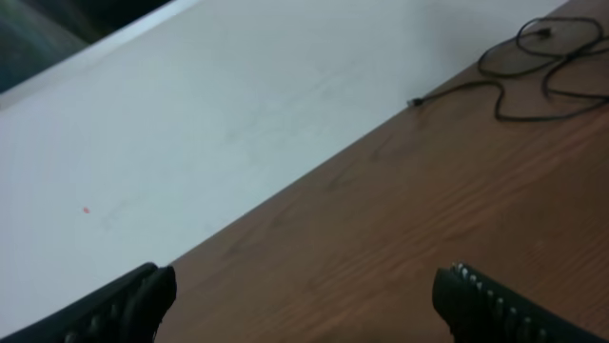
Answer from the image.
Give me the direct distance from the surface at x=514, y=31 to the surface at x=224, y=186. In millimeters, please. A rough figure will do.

The real-world distance between the surface at x=514, y=31 and the surface at x=224, y=186 is approximately 721 mm.

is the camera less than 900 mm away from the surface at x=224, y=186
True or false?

true

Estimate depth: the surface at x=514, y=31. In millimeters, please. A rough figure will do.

The distance from the camera to the surface at x=514, y=31 is 691 mm.

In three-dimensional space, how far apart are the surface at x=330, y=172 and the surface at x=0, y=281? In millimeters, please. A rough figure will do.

The real-world distance between the surface at x=330, y=172 and the surface at x=0, y=281 is approximately 590 mm.

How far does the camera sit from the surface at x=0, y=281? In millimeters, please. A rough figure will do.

Measured from the camera, the surface at x=0, y=281 is 514 mm away.

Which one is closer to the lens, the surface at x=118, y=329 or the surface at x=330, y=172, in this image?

Between the surface at x=330, y=172 and the surface at x=118, y=329, the nearer to the camera turns out to be the surface at x=118, y=329.

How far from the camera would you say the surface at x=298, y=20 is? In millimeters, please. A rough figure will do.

In this image, the depth of the surface at x=298, y=20 is roughly 547 mm.

